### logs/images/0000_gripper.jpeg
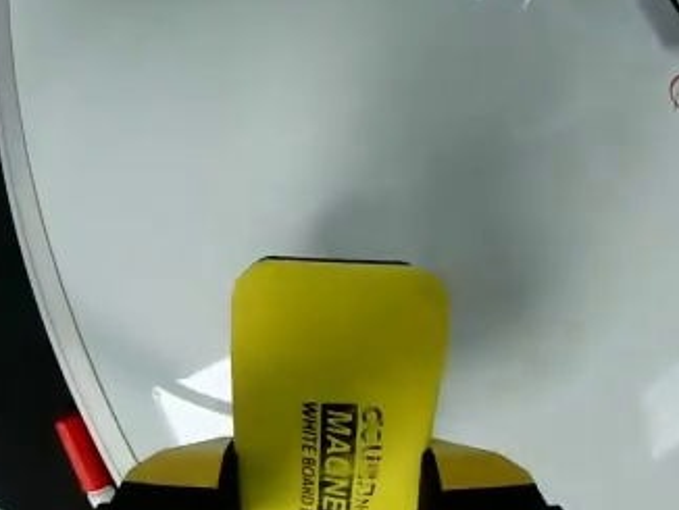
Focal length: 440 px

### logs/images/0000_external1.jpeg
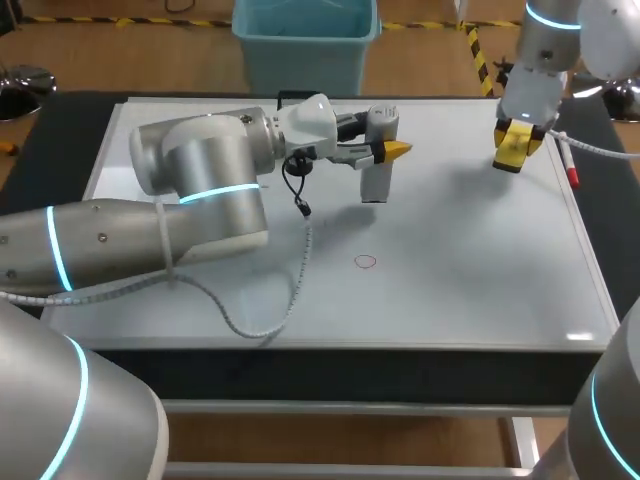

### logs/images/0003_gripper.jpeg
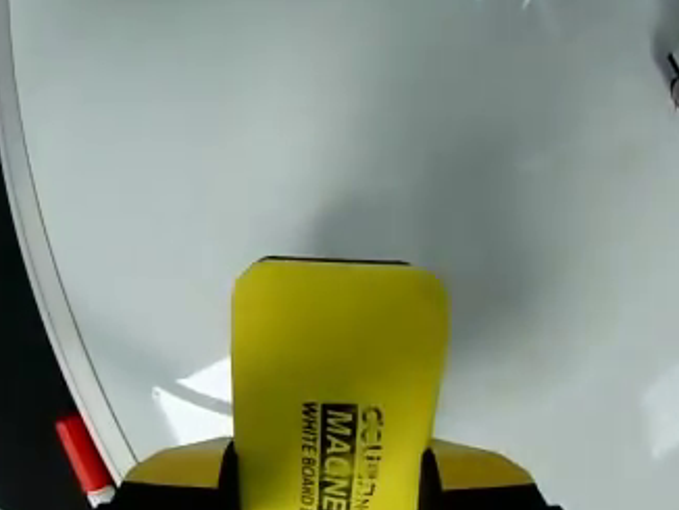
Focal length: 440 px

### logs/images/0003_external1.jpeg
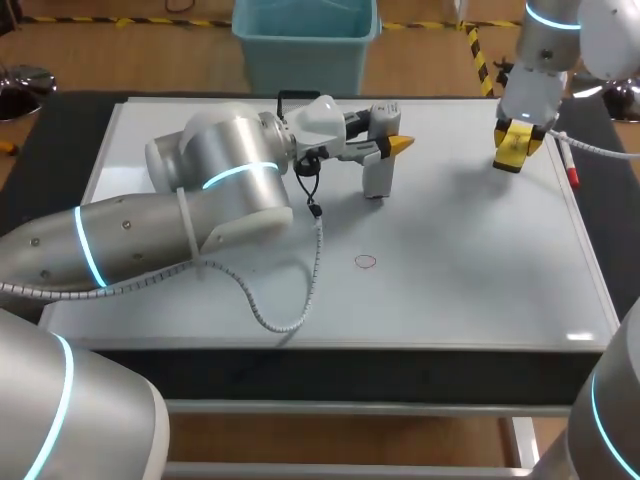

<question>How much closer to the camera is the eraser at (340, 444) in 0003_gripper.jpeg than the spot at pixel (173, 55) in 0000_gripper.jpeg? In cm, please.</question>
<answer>8.6 cm.</answer>
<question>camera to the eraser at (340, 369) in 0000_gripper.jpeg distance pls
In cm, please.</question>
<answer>~9.0 cm.</answer>
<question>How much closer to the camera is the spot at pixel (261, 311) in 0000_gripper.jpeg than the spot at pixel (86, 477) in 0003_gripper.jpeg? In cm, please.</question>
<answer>7.3 cm.</answer>
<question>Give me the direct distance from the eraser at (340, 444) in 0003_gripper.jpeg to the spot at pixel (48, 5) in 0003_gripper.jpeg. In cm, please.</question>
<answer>~25.5 cm.</answer>
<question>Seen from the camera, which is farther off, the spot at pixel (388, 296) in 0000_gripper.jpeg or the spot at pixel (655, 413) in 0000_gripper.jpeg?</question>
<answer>The spot at pixel (655, 413) in 0000_gripper.jpeg.</answer>
